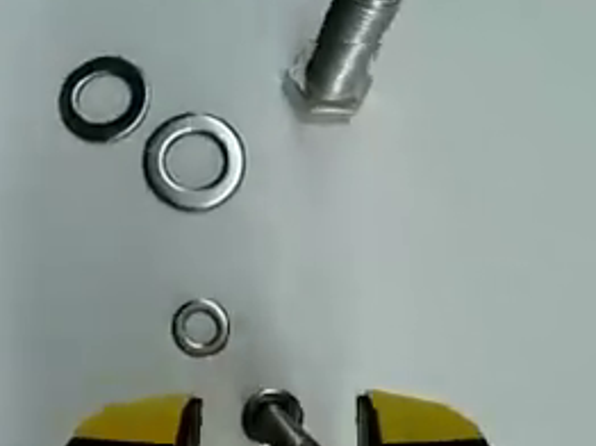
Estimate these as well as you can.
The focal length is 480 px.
Find which of the dark washer at (103, 96) and the large threaded stud at (346, 35) lies farther from the camera. The dark washer
which of the white table at (590, 212) and the small washer at (199, 328) does the camera see from farther away The white table
Grasp planning: width of the small washer at (199, 328) in millimetres? Approximately 20 mm
Camera-to-bright washer at (194, 160) range in millimetres? Approximately 176 mm
